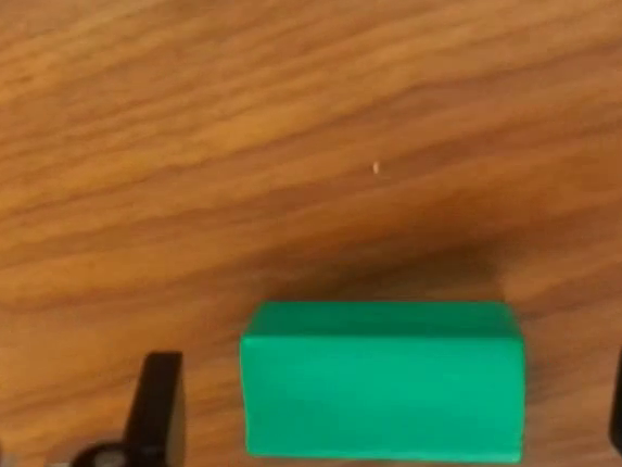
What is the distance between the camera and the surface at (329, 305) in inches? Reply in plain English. 7.5 in from the camera.
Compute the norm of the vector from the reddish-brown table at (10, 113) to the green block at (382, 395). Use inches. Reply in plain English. Just about 4.5 in.
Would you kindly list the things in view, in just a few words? Green block, wood-grain surface, dark gripper parts, pale speck
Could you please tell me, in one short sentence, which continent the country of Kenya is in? Kenya is in Africa.
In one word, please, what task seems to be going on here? Grasping
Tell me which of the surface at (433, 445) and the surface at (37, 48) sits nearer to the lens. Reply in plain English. The surface at (433, 445) sits closer.
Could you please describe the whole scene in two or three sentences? A green rectangular block rests on a brown surface with a wood-grain pattern, near the bottom of the view. Dark gripper parts are visible at the lower left and at the right edge, on either side of the block. A tiny pale speck can also be seen on the surface above it.
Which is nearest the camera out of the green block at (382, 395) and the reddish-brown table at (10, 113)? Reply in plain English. The green block is in front.
